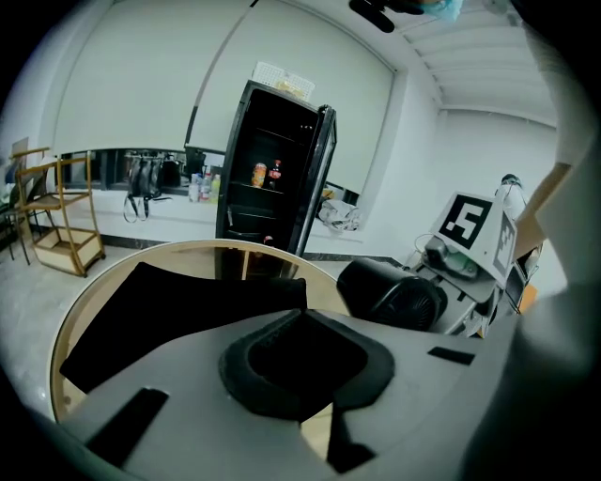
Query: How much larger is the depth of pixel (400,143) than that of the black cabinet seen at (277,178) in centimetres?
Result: 53.4
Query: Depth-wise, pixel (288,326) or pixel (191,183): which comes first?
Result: pixel (288,326)
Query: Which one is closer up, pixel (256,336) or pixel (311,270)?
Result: pixel (256,336)
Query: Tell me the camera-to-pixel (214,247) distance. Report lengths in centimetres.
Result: 40.0
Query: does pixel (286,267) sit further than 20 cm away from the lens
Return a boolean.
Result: True
